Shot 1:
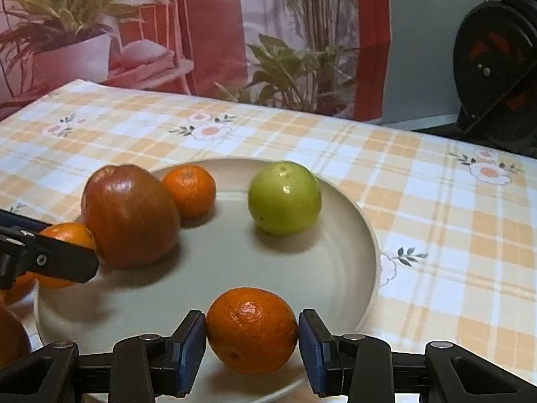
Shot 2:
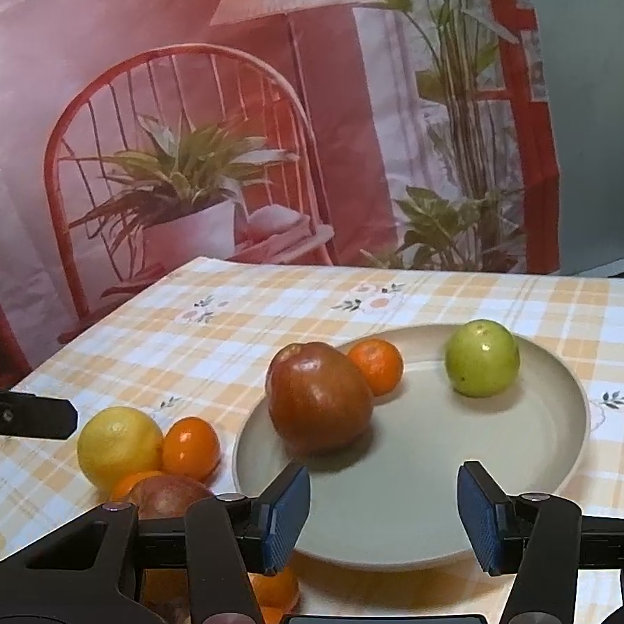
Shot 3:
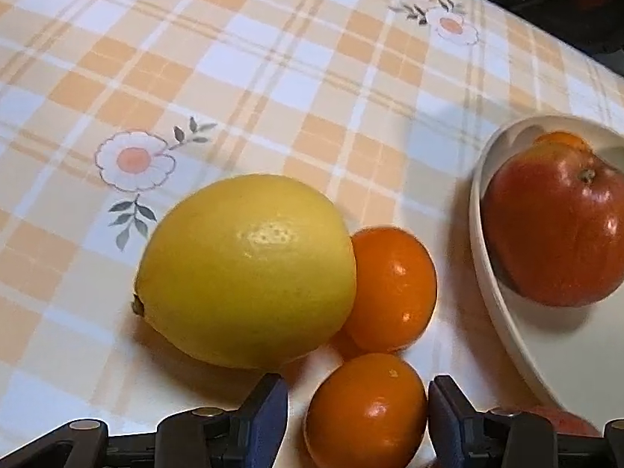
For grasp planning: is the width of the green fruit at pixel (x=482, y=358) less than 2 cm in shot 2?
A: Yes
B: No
B

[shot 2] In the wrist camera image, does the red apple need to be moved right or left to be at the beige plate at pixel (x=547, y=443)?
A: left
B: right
B

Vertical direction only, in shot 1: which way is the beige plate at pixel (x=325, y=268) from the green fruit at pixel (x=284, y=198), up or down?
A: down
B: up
A

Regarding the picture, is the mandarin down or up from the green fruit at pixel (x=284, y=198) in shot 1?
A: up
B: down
B

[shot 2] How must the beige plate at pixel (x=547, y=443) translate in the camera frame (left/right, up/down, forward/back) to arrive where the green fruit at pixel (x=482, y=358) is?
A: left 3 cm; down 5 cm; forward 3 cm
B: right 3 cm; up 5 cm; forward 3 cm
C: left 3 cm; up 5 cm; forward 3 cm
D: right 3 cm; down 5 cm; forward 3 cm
C

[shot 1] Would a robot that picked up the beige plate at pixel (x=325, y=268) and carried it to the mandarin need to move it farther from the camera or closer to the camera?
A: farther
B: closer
B

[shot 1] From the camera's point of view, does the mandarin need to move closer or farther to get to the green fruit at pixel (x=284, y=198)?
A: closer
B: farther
B

